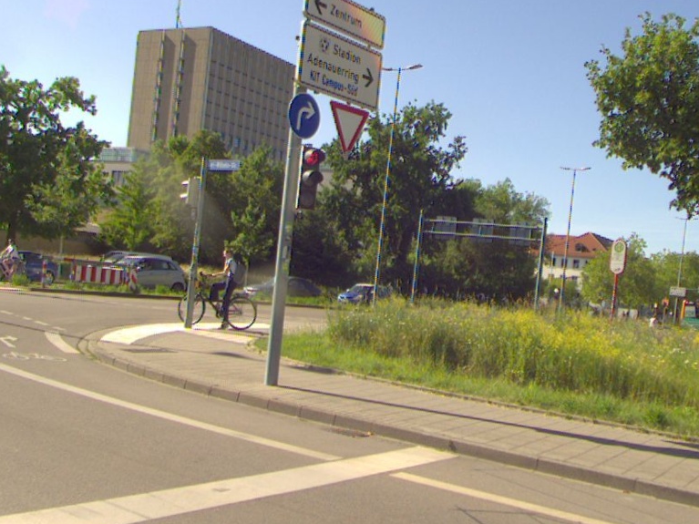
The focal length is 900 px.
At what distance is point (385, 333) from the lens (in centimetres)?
1577

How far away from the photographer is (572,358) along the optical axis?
1369cm

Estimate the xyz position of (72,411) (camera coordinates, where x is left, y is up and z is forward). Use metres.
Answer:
(2.85, -1.48, 9.27)

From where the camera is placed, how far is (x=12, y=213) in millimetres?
50876

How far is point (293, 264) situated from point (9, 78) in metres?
32.0

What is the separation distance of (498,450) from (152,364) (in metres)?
5.99

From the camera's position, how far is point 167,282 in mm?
37859

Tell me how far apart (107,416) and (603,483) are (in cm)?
501

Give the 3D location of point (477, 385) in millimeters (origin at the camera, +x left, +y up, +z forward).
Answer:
(-1941, -1811, 13552)

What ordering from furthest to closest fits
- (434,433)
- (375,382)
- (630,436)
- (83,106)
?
(83,106) > (375,382) > (630,436) > (434,433)

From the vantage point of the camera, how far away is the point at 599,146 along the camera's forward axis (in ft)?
87.4

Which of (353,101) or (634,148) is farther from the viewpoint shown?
(634,148)

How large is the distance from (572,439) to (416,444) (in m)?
1.97

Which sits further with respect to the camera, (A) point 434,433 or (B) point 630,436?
(B) point 630,436

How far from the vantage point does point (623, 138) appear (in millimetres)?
26180

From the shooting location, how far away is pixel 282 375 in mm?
13410

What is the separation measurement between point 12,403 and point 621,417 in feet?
24.7

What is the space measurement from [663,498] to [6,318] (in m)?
13.6

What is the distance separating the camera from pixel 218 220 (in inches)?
2713

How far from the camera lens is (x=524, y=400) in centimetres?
1254

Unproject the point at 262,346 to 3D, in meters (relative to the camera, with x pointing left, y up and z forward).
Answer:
(1.59, -1.50, 16.44)

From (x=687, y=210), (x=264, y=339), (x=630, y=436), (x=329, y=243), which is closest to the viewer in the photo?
(x=630, y=436)

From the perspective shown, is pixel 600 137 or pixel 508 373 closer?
pixel 508 373
